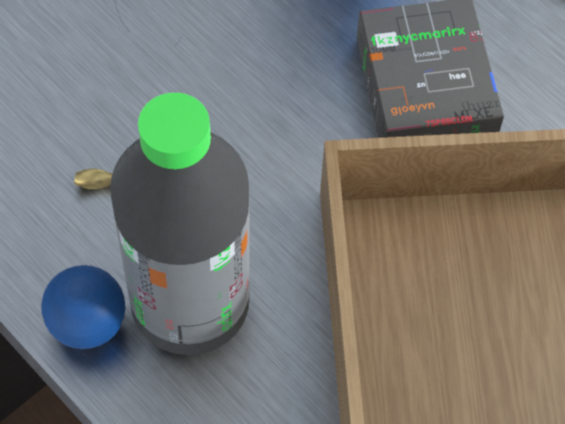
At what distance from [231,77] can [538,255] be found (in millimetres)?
203

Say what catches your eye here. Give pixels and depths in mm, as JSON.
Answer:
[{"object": "bottle", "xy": [183, 228], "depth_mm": 637}]

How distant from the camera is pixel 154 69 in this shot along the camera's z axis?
836 millimetres

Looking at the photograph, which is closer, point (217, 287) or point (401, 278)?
point (217, 287)

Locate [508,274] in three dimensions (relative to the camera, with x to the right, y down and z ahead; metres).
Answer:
(0.121, 0.033, 0.775)

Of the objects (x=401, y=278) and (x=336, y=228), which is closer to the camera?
(x=336, y=228)

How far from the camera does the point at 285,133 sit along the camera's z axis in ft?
2.680

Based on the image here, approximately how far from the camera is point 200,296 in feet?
2.269

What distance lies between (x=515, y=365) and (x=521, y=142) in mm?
115

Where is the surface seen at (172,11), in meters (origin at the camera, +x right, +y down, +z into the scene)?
(-0.065, -0.118, 0.855)

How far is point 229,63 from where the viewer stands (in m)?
0.839

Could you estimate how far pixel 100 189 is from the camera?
798mm

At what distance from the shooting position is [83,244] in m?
0.782

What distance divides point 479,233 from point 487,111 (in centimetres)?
6.7

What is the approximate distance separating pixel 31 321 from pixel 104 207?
0.077 m

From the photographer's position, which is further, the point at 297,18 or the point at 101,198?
the point at 297,18

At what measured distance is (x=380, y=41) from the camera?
813 millimetres

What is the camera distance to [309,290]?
0.772 meters
